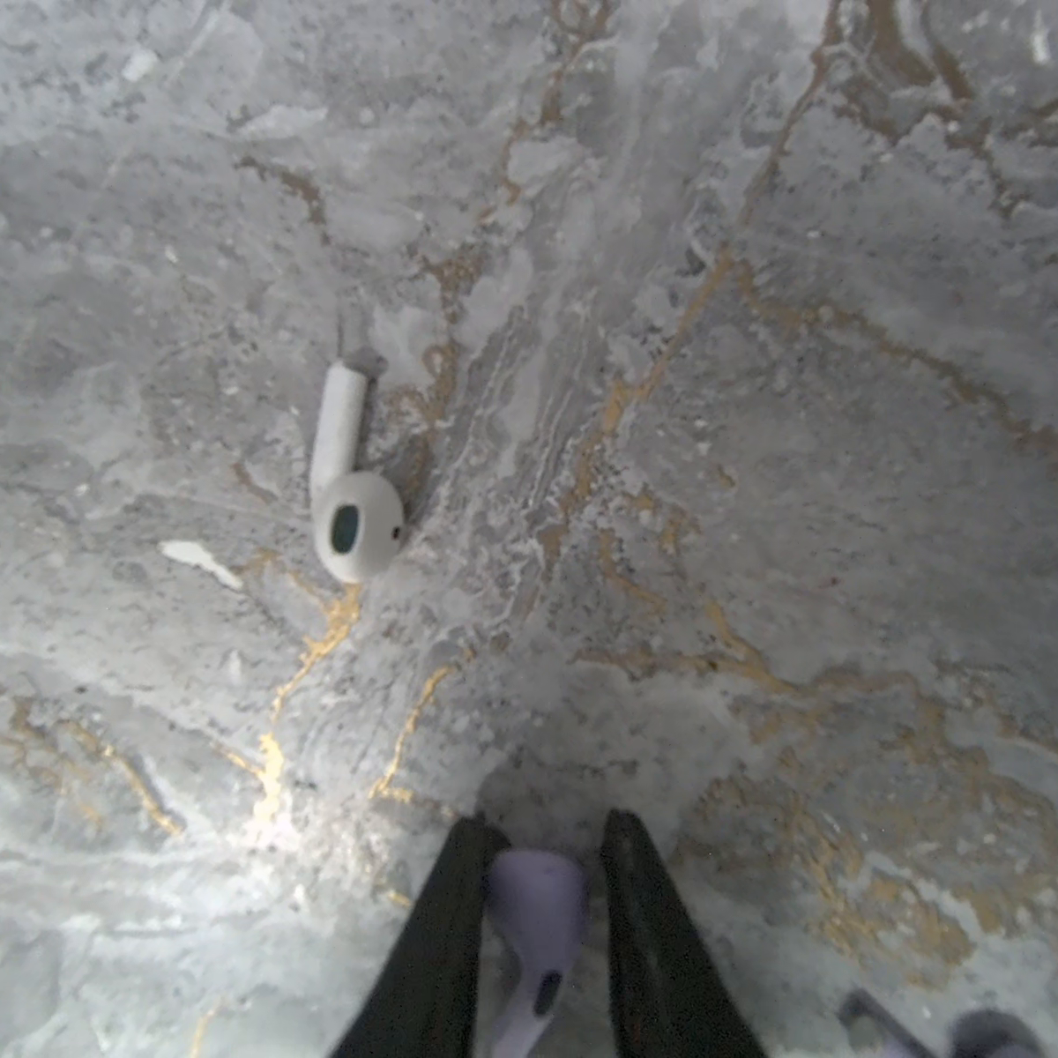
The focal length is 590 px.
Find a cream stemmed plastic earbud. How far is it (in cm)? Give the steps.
Position in the image: (356, 501)
Edges: (342, 364), (364, 580)
Size in the image = √((364 − 342)² + (580 − 364)²) = 217 px
Physical size ≈ 3.2 cm
Distance from the camera = focal length × physical size ÷ size in the image = 590 × 3.2 ÷ 217 = 8.7 cm
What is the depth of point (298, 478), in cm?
9.9
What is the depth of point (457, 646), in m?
0.098
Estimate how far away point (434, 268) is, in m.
0.098
